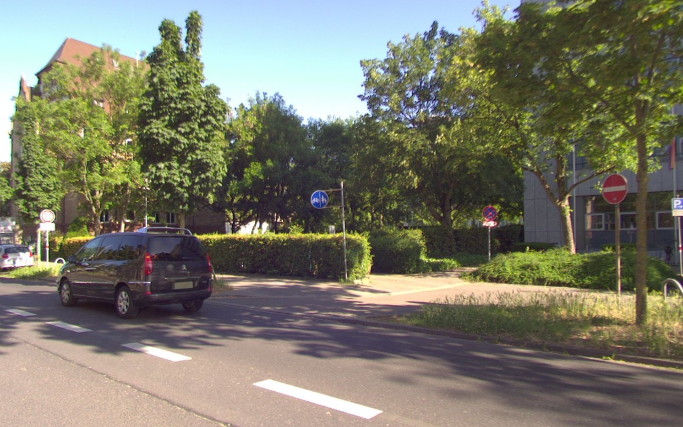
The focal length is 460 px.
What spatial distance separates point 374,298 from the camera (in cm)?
1287

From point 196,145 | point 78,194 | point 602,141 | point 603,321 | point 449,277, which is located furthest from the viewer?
point 78,194

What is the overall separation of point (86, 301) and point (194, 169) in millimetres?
5222

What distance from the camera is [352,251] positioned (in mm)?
15610

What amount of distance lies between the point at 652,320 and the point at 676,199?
13972mm

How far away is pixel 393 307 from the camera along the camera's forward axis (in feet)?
36.1

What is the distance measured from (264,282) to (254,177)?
748 inches

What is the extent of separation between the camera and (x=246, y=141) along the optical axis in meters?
34.8

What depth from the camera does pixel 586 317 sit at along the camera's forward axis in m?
8.57

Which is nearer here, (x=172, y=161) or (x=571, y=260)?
(x=172, y=161)

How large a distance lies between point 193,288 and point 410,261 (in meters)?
13.2

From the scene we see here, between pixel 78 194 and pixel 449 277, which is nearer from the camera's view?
pixel 449 277

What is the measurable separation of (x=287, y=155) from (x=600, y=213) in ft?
74.6

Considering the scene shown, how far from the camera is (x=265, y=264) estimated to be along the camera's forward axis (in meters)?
17.8

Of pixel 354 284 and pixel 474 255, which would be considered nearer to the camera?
pixel 354 284

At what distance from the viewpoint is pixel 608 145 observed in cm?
1756

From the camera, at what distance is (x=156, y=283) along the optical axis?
797 centimetres

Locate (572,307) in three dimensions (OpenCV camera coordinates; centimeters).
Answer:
(408, 163, 850)

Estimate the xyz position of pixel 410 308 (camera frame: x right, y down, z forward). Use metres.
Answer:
(1.58, 2.16, 10.84)

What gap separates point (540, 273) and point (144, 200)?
31.0 m

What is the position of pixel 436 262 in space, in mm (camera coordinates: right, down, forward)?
(4814, 2421, 23862)

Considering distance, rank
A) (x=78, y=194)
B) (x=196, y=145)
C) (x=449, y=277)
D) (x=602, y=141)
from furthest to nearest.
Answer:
1. (x=78, y=194)
2. (x=449, y=277)
3. (x=602, y=141)
4. (x=196, y=145)

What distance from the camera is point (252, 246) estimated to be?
17.9 meters
